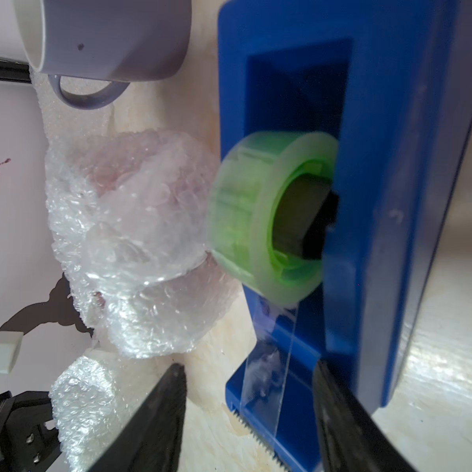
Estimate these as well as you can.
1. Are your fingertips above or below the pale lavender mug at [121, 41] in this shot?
below
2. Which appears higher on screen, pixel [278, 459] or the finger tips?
the finger tips
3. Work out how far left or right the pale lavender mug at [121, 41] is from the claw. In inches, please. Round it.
3 inches to the left
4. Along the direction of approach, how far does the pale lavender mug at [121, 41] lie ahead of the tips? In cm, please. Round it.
12 centimetres
